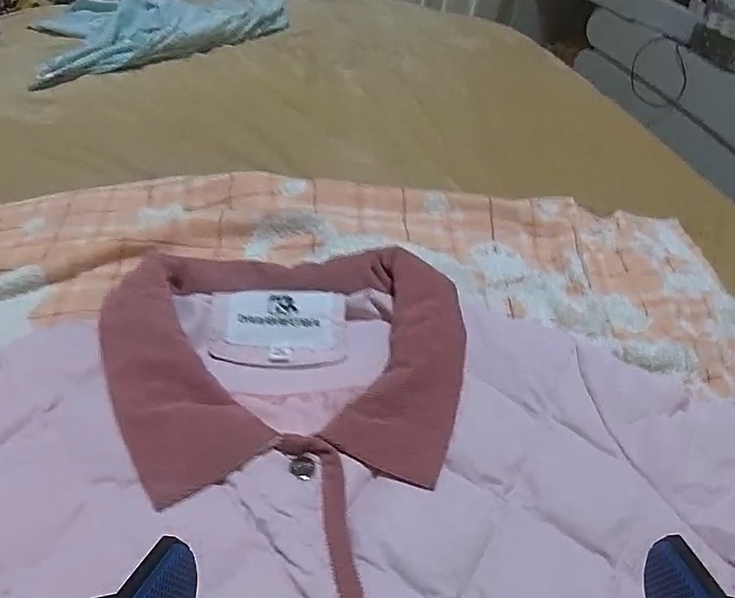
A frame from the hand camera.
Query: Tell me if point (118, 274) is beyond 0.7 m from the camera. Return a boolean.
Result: False
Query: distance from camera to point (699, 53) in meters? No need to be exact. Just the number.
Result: 1.56
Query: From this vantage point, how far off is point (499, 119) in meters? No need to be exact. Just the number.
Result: 0.77
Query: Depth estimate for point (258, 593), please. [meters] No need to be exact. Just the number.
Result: 0.22
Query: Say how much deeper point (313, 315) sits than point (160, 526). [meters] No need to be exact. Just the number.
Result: 0.12
